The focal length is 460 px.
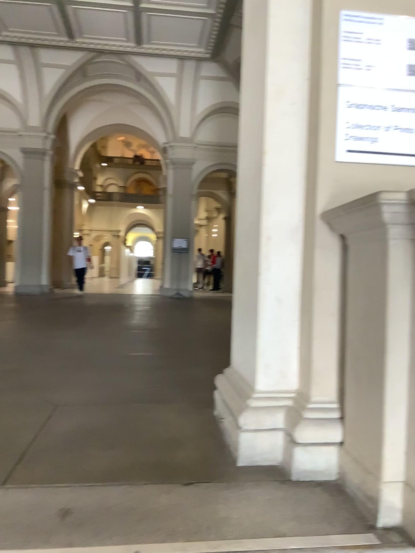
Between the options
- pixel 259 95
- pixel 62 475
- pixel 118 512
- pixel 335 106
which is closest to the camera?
pixel 118 512

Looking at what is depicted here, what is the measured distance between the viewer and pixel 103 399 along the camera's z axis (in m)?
2.68

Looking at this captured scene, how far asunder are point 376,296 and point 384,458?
0.52 m

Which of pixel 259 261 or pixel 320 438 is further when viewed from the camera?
pixel 259 261

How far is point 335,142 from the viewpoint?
6.01 ft

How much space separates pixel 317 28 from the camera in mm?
1970

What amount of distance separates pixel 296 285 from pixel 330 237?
25 centimetres

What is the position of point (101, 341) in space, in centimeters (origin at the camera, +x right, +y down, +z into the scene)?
(-106, 72, 468)

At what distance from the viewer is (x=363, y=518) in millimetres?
1452

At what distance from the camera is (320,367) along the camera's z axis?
187cm

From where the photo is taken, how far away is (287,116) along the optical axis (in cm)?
195

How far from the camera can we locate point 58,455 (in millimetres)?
1864

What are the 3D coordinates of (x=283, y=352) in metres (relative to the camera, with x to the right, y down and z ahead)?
(0.32, 0.35, 1.95)

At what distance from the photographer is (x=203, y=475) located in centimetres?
175

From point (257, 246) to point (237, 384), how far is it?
26.7 inches

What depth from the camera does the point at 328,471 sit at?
1705mm

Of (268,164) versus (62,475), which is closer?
(62,475)

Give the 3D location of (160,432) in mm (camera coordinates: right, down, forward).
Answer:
(-220, 764, 2182)

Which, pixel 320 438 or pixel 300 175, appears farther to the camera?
pixel 300 175

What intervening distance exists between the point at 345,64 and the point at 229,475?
168 centimetres

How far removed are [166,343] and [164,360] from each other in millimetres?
867

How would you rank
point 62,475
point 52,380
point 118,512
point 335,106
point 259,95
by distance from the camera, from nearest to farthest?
point 118,512, point 62,475, point 335,106, point 259,95, point 52,380

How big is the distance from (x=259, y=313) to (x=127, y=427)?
88 centimetres
